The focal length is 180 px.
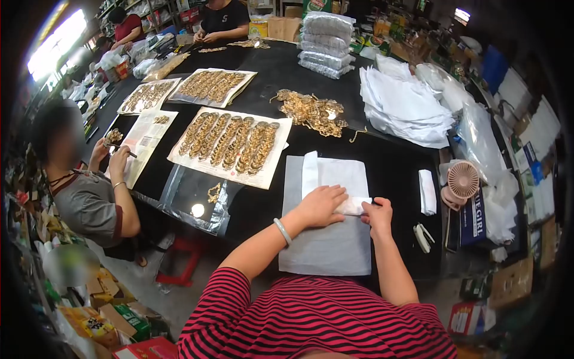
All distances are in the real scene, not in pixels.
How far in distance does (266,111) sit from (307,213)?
16.77 inches

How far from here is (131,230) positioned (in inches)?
15.74

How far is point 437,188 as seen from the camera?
54.1 centimetres

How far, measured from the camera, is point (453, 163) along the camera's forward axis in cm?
44.9

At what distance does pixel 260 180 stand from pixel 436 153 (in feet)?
2.429

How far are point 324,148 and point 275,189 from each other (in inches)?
8.60

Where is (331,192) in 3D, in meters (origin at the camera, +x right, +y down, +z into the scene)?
(0.121, 0.032, 0.485)

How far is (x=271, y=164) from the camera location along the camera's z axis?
0.551 meters

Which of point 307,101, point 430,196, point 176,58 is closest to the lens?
point 430,196

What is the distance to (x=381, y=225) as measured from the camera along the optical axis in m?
0.383

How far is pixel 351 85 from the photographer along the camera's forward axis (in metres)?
0.790

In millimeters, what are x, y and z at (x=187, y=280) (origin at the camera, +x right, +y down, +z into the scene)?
(-643, 654, 941)

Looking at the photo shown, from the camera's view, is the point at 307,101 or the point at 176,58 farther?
the point at 176,58

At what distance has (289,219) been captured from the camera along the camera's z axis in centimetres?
42.7

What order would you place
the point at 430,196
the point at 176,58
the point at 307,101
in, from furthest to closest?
the point at 176,58
the point at 307,101
the point at 430,196

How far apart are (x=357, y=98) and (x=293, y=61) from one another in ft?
1.288

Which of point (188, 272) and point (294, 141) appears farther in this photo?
point (188, 272)

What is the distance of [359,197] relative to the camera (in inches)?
19.99

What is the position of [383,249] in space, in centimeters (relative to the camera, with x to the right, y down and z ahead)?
(22.6, 16.1, 36.1)

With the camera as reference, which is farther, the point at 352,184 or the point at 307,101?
the point at 307,101

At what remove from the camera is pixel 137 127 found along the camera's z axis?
0.640 meters

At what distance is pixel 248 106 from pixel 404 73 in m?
0.925

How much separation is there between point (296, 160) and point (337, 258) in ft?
1.018
